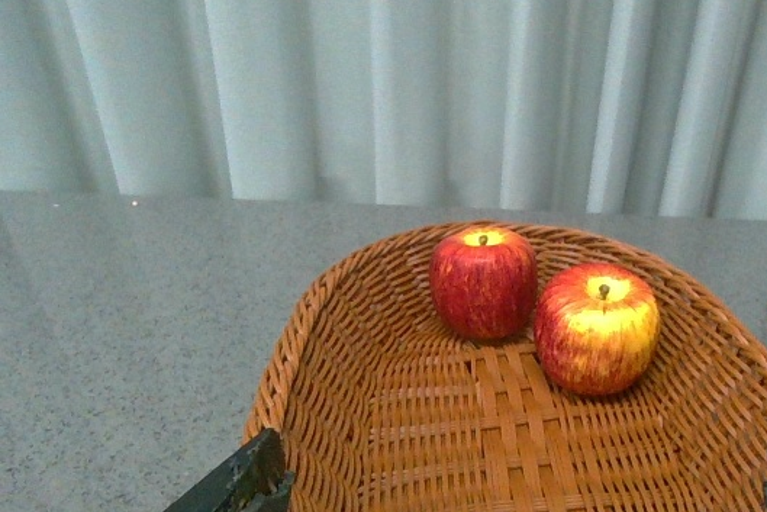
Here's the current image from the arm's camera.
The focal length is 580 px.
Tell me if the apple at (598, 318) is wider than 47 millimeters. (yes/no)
yes

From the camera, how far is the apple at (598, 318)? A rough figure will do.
approximately 305 millimeters

